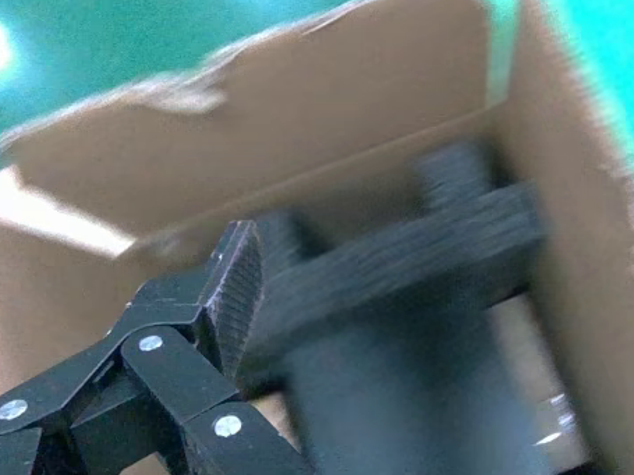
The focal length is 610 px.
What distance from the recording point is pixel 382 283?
37.0 centimetres

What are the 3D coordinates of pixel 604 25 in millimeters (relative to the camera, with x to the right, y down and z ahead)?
(208, -154, 407)

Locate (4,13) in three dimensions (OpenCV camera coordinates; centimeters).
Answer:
(-24.6, -18.0, 51.8)

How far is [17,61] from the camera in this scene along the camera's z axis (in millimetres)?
509

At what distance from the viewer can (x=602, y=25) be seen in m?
0.407

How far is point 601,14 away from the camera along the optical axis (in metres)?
0.408

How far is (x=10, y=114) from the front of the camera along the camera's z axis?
0.505 meters

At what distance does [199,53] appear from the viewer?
47.7 cm

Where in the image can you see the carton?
[243,131]

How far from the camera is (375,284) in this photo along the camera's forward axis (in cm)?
37.1

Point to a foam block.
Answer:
(408, 262)

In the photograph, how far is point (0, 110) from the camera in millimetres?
506
